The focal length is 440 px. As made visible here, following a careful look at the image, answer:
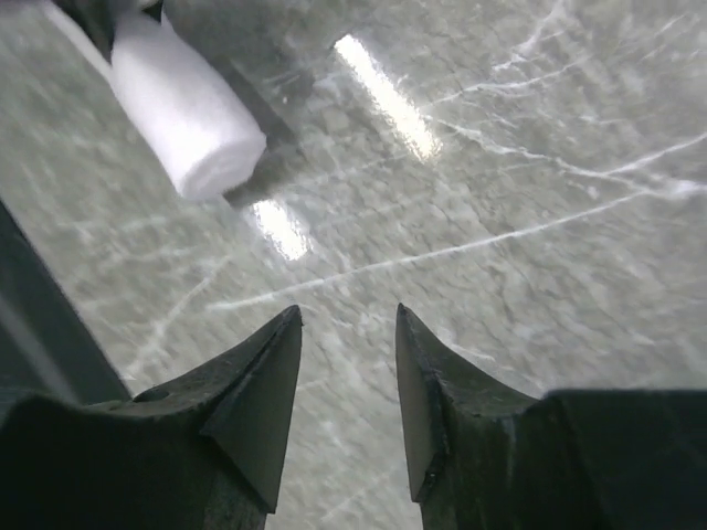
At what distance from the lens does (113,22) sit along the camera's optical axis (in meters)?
0.28

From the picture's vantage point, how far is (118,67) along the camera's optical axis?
0.944 ft

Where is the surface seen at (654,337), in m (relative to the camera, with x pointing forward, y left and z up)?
(0.293, -0.199, -0.051)

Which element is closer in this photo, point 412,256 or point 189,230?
point 412,256

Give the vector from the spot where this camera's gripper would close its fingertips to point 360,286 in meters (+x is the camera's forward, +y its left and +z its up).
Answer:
(0.178, -0.004, 0.001)

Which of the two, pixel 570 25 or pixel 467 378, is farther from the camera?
pixel 570 25

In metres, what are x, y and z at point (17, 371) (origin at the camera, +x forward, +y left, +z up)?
(0.381, 0.306, -0.096)

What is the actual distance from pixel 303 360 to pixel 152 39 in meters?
0.25

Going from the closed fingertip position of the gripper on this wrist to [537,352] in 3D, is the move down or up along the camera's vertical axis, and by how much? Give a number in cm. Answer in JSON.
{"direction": "down", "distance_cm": 4.5}

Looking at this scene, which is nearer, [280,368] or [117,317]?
[280,368]

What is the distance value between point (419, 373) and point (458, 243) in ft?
0.77

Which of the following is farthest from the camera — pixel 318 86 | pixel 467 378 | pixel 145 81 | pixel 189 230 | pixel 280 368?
pixel 189 230

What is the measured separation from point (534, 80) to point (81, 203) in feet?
1.22

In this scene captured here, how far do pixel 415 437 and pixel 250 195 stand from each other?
278 mm

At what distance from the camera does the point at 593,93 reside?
0.29 metres

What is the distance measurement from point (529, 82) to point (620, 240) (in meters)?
0.12

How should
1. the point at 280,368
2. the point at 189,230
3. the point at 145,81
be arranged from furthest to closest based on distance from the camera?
the point at 189,230, the point at 145,81, the point at 280,368

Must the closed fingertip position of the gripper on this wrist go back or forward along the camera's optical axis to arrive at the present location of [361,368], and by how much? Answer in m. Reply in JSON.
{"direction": "forward", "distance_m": 0.181}

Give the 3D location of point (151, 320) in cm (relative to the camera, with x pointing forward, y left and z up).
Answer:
(36.0, 17.5, -4.8)

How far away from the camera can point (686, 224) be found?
0.29 meters

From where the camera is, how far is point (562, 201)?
0.30m

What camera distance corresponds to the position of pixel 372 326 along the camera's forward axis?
1.072ft

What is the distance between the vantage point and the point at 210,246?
13.64 inches

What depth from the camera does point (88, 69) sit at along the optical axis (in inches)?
14.06

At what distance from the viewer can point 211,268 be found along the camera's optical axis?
347 millimetres

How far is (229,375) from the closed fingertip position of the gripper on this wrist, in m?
0.07

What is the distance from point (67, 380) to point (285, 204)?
0.818 feet
